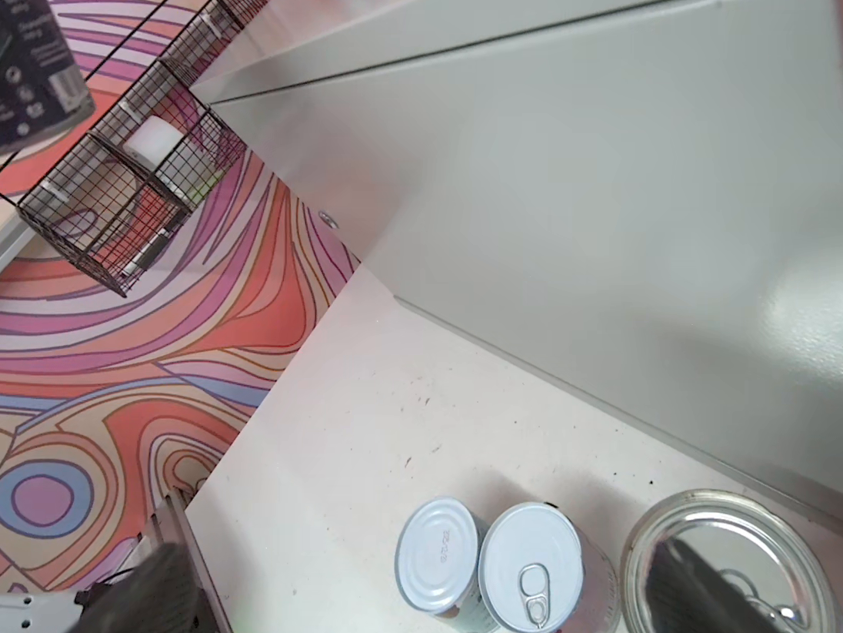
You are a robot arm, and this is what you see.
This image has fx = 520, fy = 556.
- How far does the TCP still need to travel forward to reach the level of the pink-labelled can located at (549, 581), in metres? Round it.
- 0.14 m along the approach axis.
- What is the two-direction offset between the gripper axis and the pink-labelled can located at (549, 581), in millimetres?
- Move the gripper 84 mm right and 218 mm down.
